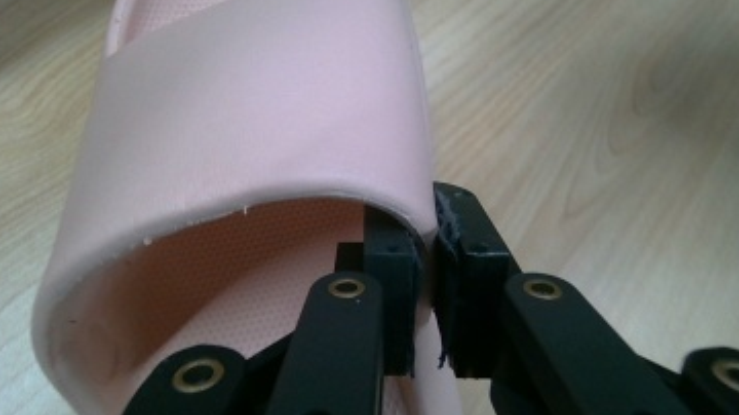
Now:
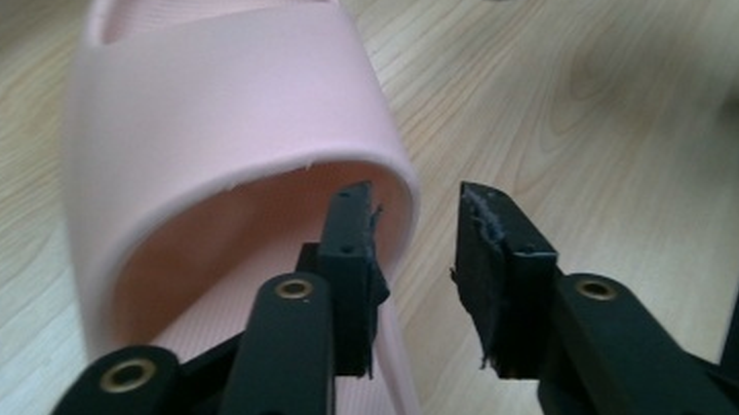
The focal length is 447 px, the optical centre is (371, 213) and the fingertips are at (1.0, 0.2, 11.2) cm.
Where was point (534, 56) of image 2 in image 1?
[595, 65]
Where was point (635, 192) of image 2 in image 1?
[698, 221]
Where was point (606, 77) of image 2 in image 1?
[673, 91]
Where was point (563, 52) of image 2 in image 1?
[626, 62]
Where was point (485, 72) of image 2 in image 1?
[540, 81]
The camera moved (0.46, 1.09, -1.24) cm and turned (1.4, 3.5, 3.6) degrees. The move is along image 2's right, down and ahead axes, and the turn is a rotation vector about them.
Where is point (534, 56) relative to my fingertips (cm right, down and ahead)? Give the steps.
Same point in image 1: (595, 65)
Lens distortion: small
Without the rotation = (595, 65) rotated by (-1.4, -3.5, -3.6) degrees = (551, 68)
Parallax in x = 551 - 534 = 17 px
Pixels from centre = 551 - 371 = 180 px
Depth = (focal length * move right - pixels from centre * move ahead) / parallax = (447 * 0.46 - 180 * (-1.24)) / 17 = (205.62 - (-223.2)) / 17 = 428.82 / 17 = 25.2 cm
Right of the camera = (x - centre x) * depth / focal length = (534 - 371) * 25.2 / 447 = 9.2 cm
Down from the camera = (y - centre y) * depth / focal length = (56 - 213) * 25.2 / 447 = -8.9 cm
From the fingertips = (right, down, depth) - fingertips = (9.2, -8.9, 25.2) - (1.0, 0.2, 11.2) = (8.2, -9.1, 14.0) cm
Between the fingers? no
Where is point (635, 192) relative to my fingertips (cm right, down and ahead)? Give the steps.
Same point in image 1: (698, 221)
Lens distortion: small
Without the rotation = (698, 221) rotated by (-1.4, -3.5, -3.6) degrees = (658, 212)
Parallax in x = 658 - 635 = 23 px
Pixels from centre = 658 - 371 = 287 px
Depth = (focal length * move right - pixels from centre * move ahead) / parallax = (447 * 0.46 - 287 * (-1.24)) / 23 = (205.62 - (-355.88)) / 23 = 561.5 / 23 = 24.4 cm
Right of the camera = (x - centre x) * depth / focal length = (635 - 371) * 24.4 / 447 = 14.4 cm
Down from the camera = (y - centre y) * depth / focal length = (192 - 213) * 24.4 / 447 = -1.1 cm
From the fingertips = (right, down, depth) - fingertips = (14.4, -1.1, 24.4) - (1.0, 0.2, 11.2) = (13.4, -1.3, 13.2) cm
Between the fingers? no
